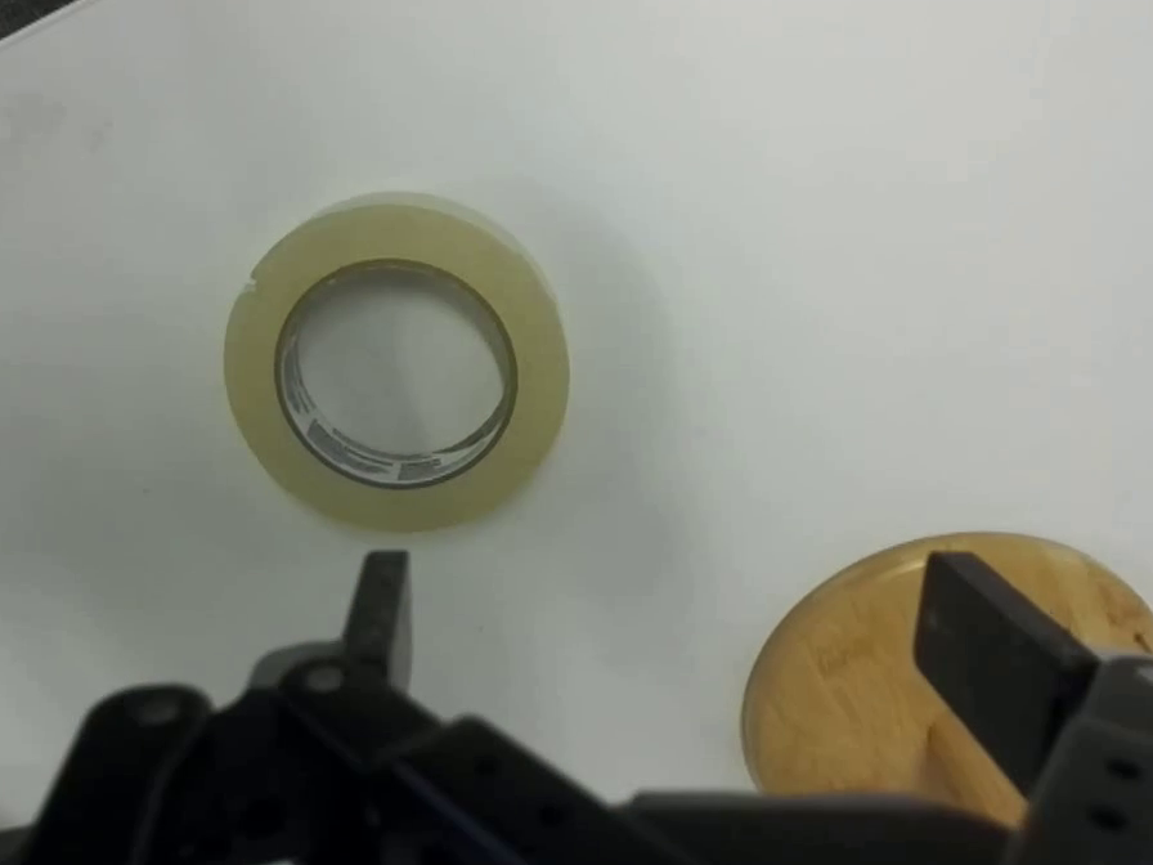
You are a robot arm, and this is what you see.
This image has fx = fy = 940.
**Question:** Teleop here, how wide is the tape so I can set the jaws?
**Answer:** 4.6 inches

